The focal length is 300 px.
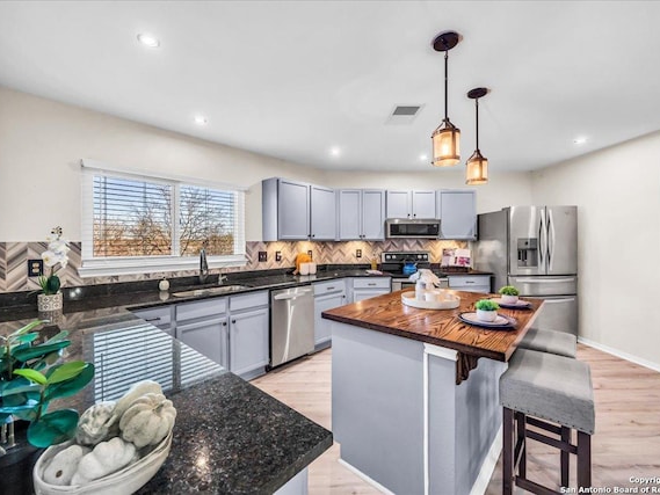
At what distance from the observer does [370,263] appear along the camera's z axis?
485cm

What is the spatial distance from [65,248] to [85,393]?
5.66ft

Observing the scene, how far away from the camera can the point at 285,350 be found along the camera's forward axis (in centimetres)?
324

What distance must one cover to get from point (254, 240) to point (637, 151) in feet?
15.0

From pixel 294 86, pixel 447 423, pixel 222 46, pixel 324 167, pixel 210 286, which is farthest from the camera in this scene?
pixel 324 167

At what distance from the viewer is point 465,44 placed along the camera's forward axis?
1.78 metres

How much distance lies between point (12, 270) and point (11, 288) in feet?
0.42

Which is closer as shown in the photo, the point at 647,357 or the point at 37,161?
the point at 37,161

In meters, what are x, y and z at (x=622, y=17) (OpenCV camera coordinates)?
(1.56, -1.23, 1.62)

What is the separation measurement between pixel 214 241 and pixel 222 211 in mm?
382

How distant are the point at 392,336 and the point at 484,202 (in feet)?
13.8

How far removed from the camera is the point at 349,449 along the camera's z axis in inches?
71.1

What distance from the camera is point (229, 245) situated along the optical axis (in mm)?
3605

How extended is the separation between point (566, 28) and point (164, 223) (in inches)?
137

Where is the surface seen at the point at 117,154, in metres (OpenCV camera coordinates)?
(-1.95, -0.85, 2.67)

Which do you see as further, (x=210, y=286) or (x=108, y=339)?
(x=210, y=286)

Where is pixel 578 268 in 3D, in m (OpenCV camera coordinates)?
(3.35, 0.28, 4.09)

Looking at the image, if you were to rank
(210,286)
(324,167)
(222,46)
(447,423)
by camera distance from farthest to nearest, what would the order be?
1. (324,167)
2. (210,286)
3. (222,46)
4. (447,423)

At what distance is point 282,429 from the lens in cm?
74

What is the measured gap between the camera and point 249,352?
9.70ft

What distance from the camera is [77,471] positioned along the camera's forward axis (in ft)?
1.59

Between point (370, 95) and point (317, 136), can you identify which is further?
point (317, 136)

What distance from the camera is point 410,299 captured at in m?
2.12
